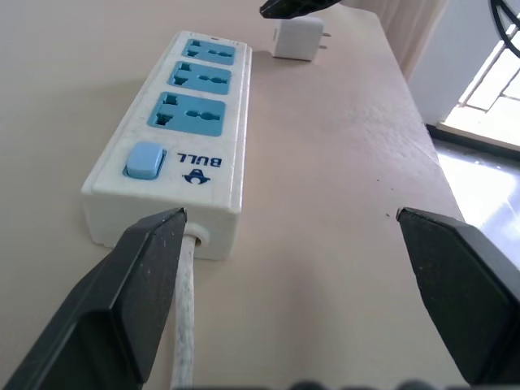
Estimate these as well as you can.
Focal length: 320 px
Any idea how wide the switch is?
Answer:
12 millimetres.
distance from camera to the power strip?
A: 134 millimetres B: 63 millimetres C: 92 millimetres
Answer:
A
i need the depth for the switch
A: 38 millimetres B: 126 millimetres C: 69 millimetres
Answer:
B
